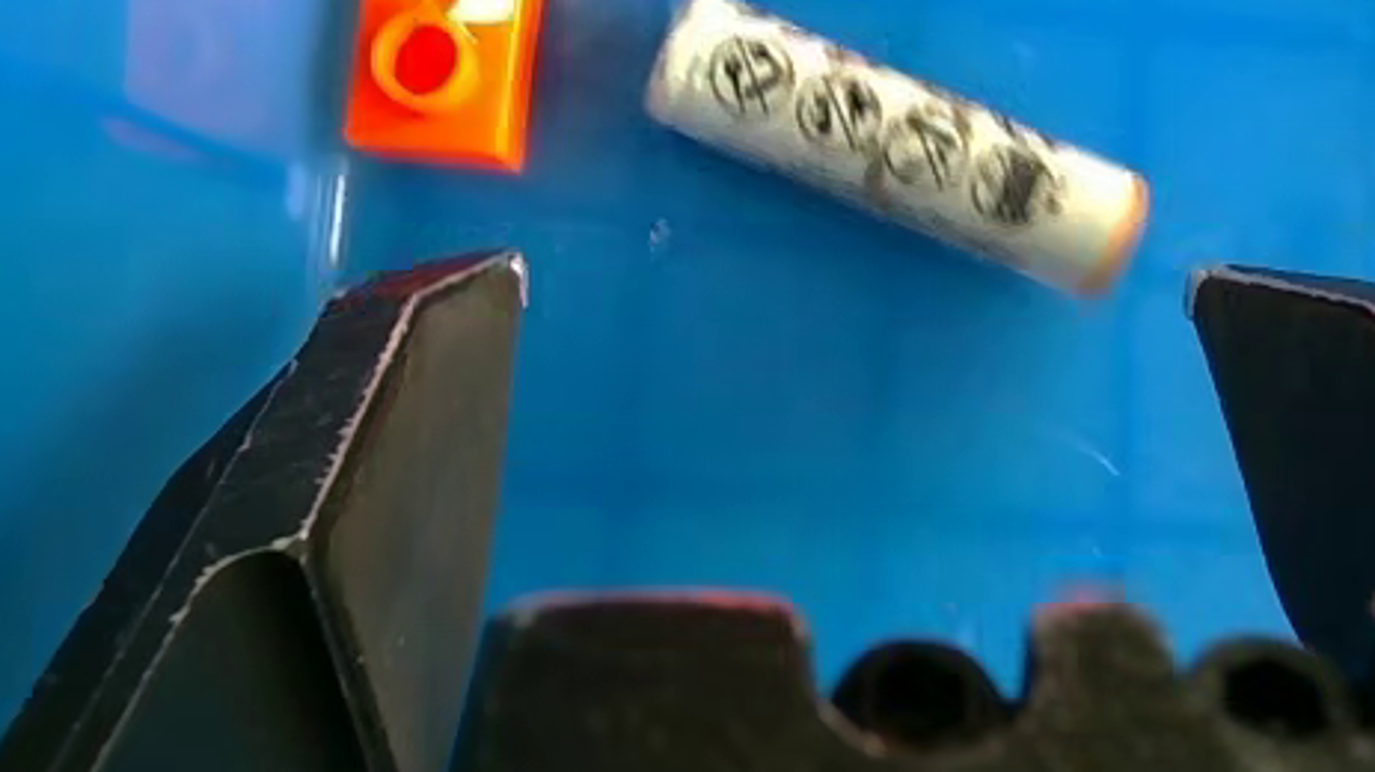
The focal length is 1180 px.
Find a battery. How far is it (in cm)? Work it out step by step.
Position in the image: (743, 78)
Edges: (664, 47), (1133, 249)
Size in the image = √((1133 − 664)² + (249 − 47)²) = 511 px
Real size ≈ 5.2 cm
Depth = focal length × real size / size in the image = 1180 × 5.2 / 511 = 12.0 cm
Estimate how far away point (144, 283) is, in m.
0.089
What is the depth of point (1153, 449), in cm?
12.9
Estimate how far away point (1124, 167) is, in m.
0.131
